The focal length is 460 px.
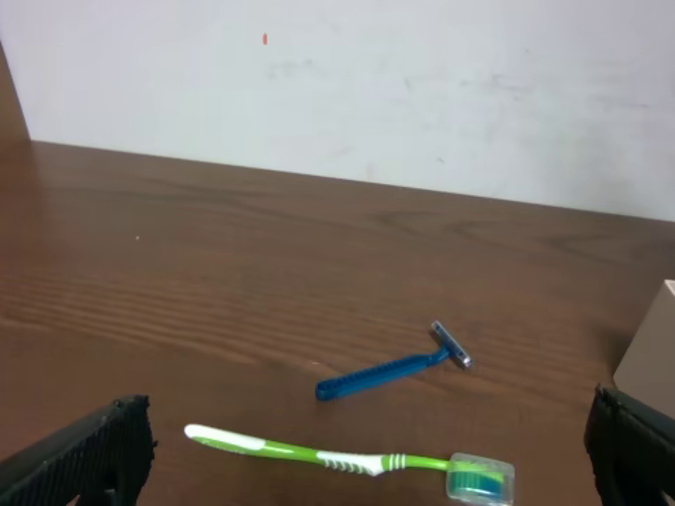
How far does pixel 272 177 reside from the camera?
61.1 centimetres

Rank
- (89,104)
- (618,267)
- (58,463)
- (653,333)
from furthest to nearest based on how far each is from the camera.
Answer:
(89,104) → (618,267) → (653,333) → (58,463)

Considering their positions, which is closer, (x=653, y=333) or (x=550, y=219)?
(x=653, y=333)

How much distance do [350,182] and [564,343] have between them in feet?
1.147

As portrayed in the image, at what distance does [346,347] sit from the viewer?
347 millimetres

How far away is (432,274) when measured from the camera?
438 mm

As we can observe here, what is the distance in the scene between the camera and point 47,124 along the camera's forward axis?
0.664m

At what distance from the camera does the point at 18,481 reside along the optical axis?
66 mm

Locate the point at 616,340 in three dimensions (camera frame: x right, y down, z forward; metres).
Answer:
(0.233, 0.074, 0.368)

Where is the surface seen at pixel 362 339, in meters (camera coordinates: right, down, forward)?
(0.020, 0.067, 0.355)

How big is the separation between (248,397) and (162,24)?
0.481 metres

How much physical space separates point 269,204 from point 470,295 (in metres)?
0.261

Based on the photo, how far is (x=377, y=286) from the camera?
418 mm

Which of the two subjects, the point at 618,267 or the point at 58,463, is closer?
the point at 58,463

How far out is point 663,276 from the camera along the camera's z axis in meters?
0.458

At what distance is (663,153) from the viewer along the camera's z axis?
0.532m

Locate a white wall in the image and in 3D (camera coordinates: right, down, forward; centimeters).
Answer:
(398, 85), at (7.4, -20.3, 54.8)

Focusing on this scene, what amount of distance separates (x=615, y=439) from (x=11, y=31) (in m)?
0.773
